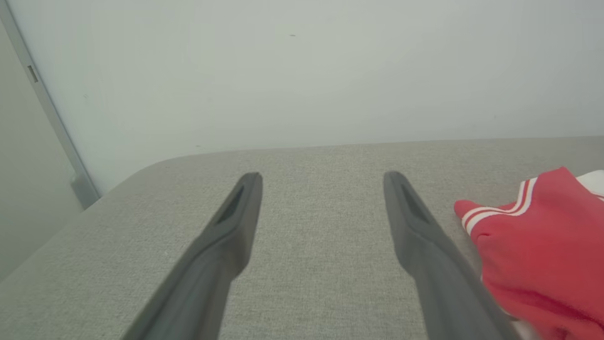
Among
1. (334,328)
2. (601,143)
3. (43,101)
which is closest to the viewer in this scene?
(334,328)

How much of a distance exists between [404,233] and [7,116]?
35.68 inches

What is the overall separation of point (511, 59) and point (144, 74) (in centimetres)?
78.3

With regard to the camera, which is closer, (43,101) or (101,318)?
(101,318)

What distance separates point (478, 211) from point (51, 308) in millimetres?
386

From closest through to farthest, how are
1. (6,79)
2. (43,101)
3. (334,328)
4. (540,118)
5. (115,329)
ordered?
(334,328)
(115,329)
(540,118)
(6,79)
(43,101)

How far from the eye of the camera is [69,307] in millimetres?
286

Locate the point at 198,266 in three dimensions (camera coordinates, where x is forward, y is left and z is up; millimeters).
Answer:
(73, 23, -22)

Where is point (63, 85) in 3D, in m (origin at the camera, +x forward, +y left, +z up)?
(0.758, 0.566, 0.202)

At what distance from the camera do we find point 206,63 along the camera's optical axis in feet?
2.20

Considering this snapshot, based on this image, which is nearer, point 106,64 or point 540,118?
point 540,118

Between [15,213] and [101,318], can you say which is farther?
[15,213]

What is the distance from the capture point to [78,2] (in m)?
0.65

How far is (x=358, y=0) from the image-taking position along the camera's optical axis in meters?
0.56

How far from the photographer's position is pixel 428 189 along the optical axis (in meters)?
0.34

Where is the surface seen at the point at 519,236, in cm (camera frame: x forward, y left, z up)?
(19.5, -14.9, -4.6)

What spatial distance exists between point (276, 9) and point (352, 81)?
0.21 meters

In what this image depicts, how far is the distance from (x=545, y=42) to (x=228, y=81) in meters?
0.65

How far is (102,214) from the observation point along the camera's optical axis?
1.413ft

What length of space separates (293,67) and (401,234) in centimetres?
61.0

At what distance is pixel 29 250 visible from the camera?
0.74 metres

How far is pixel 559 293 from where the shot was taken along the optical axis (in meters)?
0.16

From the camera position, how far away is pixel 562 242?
17.3 centimetres
